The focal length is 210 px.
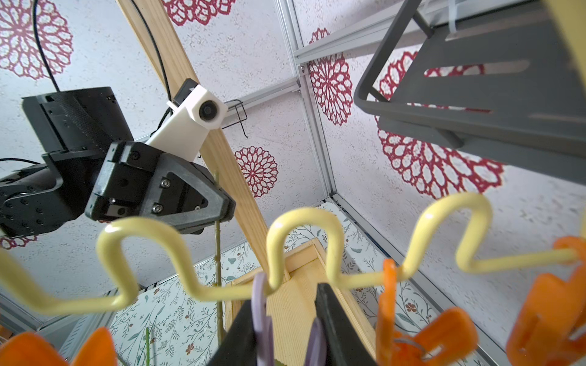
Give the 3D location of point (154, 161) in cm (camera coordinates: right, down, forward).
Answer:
(-11.9, -1.5, 18.0)

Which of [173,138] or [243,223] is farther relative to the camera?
[243,223]

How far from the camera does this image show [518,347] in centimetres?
11.0

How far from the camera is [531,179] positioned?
20.4 cm

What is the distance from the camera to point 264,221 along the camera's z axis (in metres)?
0.41

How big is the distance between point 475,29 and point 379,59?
0.234 ft

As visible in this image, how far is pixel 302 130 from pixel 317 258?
369mm

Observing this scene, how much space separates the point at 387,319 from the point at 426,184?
0.30 meters

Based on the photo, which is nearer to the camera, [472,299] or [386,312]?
[386,312]

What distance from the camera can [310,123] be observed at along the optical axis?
2.118ft

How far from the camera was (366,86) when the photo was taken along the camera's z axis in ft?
0.64

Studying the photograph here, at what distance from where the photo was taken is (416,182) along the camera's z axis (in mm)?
351

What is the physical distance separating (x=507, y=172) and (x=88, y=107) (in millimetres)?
430

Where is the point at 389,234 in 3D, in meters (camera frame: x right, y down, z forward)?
(0.242, 0.125, 0.502)

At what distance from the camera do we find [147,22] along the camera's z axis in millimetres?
259

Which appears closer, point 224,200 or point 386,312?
point 386,312

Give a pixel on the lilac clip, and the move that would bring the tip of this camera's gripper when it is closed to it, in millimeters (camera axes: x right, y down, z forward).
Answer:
(259, 301), offset (-12, -10, -22)

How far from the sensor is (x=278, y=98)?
60.9 centimetres
